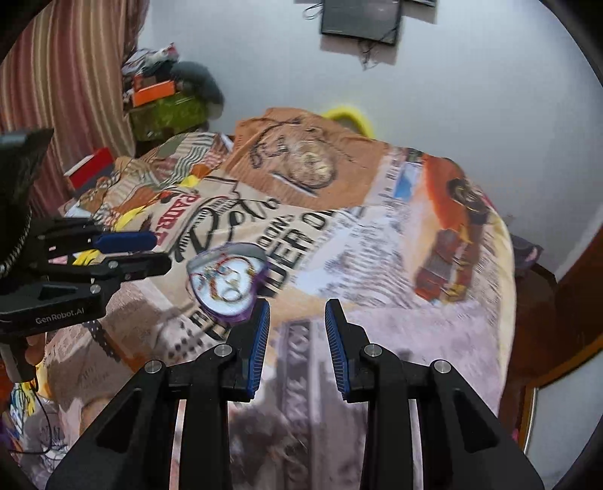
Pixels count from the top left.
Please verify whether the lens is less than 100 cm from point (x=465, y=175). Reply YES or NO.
YES
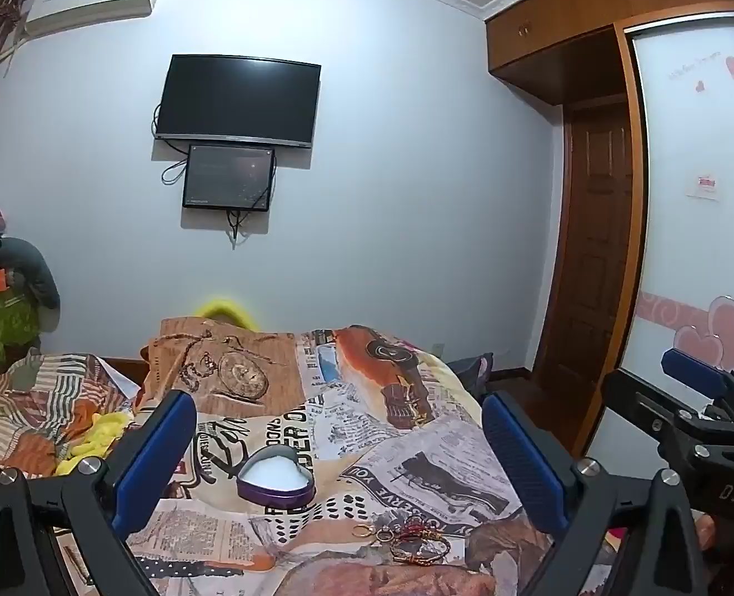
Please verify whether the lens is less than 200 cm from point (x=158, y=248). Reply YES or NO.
YES
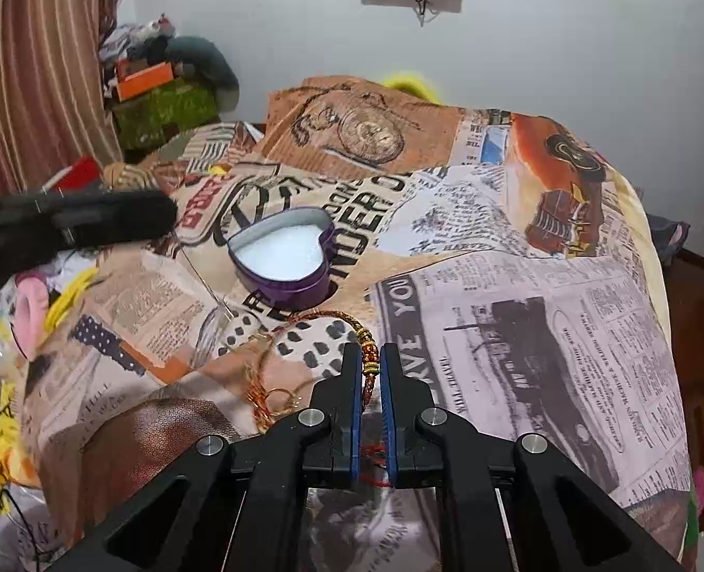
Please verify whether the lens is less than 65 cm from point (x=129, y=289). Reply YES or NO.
YES
